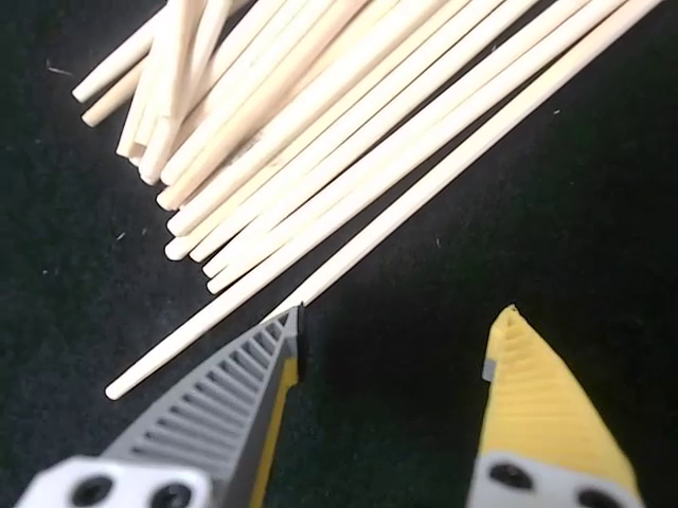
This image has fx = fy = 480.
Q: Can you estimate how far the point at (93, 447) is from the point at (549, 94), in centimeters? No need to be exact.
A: 17
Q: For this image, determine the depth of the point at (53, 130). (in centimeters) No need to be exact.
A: 15
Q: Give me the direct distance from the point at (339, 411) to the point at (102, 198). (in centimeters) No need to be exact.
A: 10
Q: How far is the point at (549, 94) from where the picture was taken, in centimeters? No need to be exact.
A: 13
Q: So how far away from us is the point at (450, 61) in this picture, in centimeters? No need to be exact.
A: 13
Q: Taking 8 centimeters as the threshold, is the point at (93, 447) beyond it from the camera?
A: yep
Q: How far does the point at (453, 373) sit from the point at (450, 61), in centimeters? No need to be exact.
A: 9
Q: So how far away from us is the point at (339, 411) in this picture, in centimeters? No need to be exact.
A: 14
